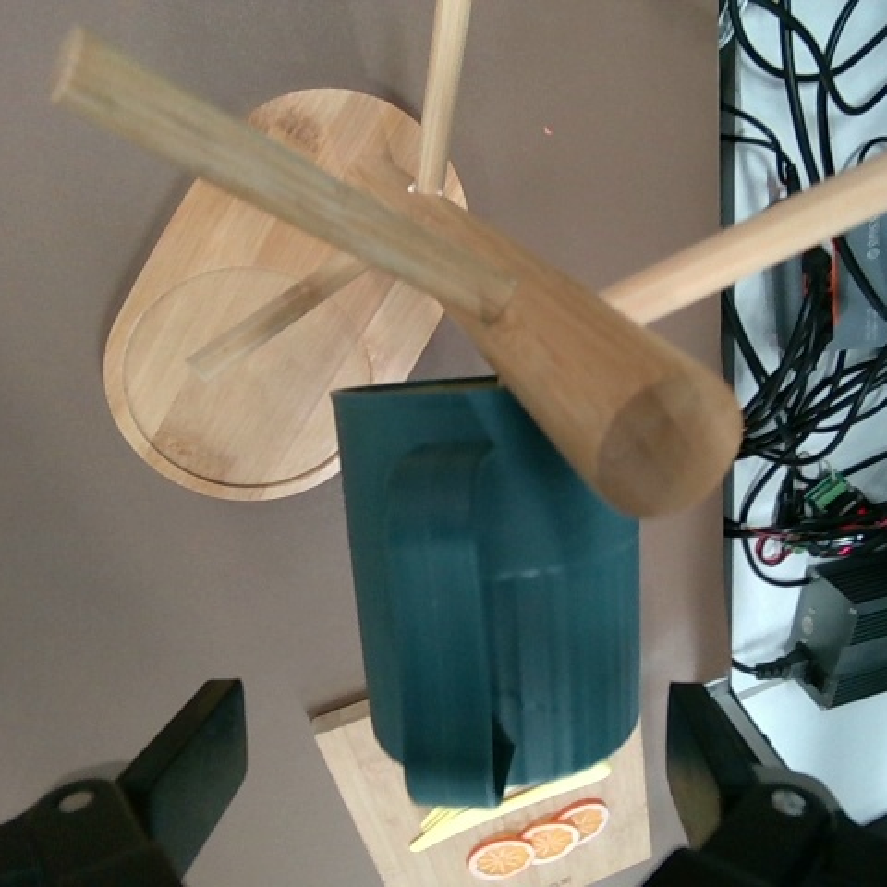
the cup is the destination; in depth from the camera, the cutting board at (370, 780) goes closer
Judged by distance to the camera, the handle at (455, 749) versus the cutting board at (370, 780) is closer.
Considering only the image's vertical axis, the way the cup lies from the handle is up.
